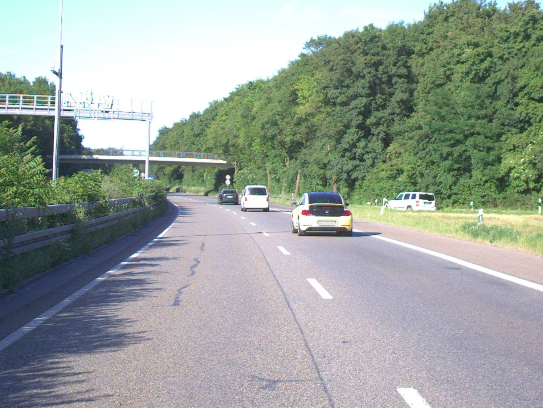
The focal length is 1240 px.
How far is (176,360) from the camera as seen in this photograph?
37.0ft

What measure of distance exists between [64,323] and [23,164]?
992 centimetres

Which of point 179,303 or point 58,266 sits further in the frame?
point 58,266

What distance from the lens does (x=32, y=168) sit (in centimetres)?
2344

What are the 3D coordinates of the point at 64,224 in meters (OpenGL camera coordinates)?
(-4.35, -0.42, -26.17)

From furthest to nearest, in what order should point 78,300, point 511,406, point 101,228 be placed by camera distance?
point 101,228
point 78,300
point 511,406

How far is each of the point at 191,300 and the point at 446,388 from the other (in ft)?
25.9

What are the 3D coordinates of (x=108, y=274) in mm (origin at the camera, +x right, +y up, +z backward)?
(-2912, -1241, -22175)

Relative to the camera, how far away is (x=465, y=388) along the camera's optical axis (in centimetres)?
981

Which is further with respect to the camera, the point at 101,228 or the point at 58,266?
the point at 101,228

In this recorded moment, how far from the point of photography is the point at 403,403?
354 inches

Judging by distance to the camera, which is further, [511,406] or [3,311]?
[3,311]

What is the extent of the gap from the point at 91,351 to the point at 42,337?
54.5 inches

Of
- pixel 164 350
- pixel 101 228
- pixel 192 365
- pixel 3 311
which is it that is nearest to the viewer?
pixel 192 365

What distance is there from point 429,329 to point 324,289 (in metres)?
5.47

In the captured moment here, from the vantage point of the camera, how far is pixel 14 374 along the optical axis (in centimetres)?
1030

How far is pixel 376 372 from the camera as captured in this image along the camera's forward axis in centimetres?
1061

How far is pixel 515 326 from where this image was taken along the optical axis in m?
14.4

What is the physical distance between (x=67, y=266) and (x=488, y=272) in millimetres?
7971

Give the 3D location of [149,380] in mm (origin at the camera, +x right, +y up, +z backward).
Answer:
(-990, -1420, -10100)

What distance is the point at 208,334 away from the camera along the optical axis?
13.1m

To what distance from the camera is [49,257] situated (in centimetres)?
2126

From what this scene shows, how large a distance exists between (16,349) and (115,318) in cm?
309
